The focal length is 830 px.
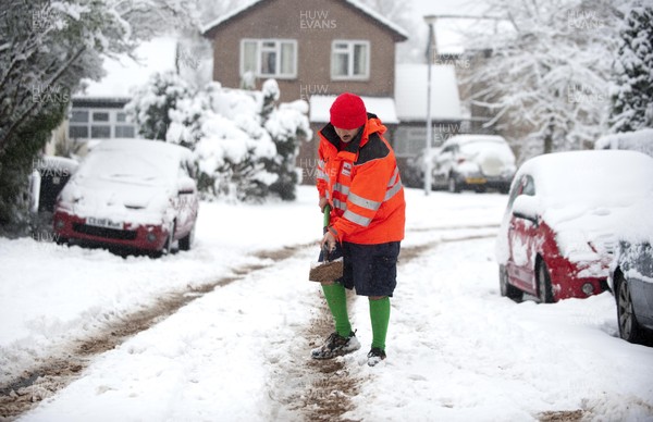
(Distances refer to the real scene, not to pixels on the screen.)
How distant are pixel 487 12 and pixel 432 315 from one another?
30437mm

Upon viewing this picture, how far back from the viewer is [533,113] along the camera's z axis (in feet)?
113

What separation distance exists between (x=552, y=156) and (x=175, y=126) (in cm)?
1349

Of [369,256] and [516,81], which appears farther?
[516,81]

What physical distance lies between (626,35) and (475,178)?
1171 cm

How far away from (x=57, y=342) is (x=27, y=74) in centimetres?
781

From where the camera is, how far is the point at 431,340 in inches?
263

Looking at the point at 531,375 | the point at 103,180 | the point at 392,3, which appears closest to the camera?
the point at 531,375

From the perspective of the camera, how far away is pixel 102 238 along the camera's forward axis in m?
11.6

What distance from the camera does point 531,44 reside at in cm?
3472

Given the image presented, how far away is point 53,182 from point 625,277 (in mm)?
11462

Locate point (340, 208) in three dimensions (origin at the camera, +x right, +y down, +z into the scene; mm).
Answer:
(98, -20, 5934)

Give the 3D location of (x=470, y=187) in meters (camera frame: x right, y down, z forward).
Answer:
(5.16, -0.84, 29.56)

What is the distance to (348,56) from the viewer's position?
35594 mm

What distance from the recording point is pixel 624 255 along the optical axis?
6879 mm

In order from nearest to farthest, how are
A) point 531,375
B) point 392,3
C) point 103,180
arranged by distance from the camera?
1. point 531,375
2. point 103,180
3. point 392,3

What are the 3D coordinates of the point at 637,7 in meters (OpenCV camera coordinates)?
(6.39, -4.20, 17.00)

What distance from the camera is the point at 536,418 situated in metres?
4.58

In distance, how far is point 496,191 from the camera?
3275 centimetres

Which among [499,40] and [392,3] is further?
[392,3]

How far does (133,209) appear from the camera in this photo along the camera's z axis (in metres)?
11.8

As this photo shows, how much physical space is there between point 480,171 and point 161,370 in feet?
79.8

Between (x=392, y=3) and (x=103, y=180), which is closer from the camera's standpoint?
(x=103, y=180)
